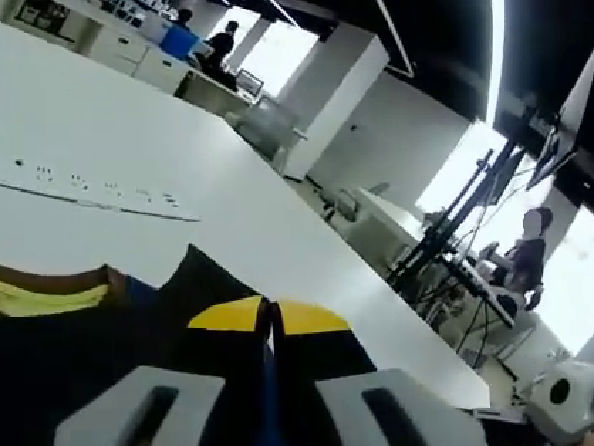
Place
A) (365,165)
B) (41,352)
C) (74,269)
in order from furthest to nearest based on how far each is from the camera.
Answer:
(365,165) → (74,269) → (41,352)

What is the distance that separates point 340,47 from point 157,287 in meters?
4.69

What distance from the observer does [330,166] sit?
5195mm

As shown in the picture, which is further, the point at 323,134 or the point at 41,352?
the point at 323,134

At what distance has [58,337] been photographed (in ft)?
0.43

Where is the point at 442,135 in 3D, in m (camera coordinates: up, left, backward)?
(1.334, -2.443, -4.390)

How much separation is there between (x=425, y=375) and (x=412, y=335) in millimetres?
112

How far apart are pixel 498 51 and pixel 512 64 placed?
0.83 metres

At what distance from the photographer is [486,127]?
3994 mm

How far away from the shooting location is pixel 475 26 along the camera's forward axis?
7.607 ft

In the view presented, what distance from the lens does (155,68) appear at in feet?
5.99

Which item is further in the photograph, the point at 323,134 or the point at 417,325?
the point at 323,134

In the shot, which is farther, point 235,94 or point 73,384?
point 235,94

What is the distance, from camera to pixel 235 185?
569 millimetres

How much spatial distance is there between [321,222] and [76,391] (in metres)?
0.68

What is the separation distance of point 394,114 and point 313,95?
1.59m

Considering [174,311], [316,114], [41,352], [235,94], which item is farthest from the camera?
[316,114]

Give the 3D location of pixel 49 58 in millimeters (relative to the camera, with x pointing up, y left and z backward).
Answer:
(321, 516, -391)

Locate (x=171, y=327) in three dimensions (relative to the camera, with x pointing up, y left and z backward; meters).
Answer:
(-0.085, 0.094, -0.209)

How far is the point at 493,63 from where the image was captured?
2.18 metres

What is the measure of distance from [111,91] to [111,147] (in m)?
0.27

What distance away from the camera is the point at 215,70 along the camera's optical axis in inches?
93.04

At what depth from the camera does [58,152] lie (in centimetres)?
25.6
